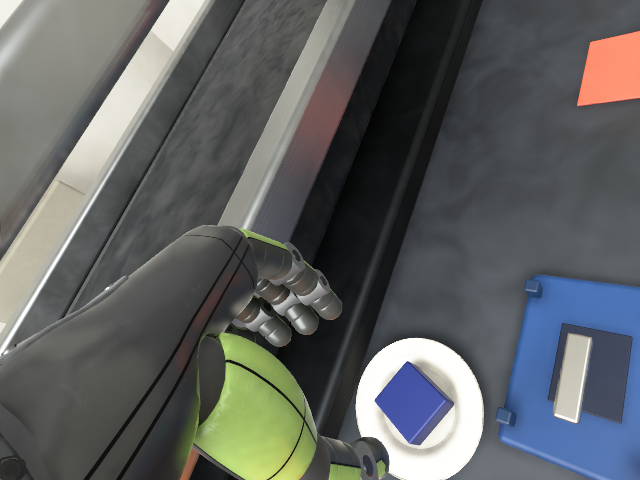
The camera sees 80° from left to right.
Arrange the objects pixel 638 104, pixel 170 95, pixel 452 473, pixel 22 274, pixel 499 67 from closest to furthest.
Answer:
pixel 452 473 → pixel 638 104 → pixel 499 67 → pixel 170 95 → pixel 22 274

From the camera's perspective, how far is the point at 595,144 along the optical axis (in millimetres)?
334

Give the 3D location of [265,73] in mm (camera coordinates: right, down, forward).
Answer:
(-71, -216, 496)

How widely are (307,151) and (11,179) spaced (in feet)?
0.644

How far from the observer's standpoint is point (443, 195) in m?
0.404

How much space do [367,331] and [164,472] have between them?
30.4 cm

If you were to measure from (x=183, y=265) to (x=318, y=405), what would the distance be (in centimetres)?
26.7

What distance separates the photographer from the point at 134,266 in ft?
1.529

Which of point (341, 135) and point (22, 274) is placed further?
point (22, 274)

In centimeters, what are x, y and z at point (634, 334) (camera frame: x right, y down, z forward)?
(20.7, 6.2, 25.1)

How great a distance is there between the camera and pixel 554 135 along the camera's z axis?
0.361 meters

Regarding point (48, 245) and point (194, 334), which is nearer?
point (194, 334)

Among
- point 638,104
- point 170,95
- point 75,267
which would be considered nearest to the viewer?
point 638,104

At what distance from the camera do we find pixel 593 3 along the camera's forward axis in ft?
1.320

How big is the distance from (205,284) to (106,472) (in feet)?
0.165

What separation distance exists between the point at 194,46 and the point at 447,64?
41.1 centimetres

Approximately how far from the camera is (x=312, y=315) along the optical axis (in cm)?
21.1

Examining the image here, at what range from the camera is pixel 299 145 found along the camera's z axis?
1.007 feet

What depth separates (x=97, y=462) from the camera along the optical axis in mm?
62

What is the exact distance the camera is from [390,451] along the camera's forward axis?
0.308 metres

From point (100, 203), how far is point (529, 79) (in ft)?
1.845

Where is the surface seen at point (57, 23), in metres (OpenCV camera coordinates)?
(-0.127, -0.104, 0.184)
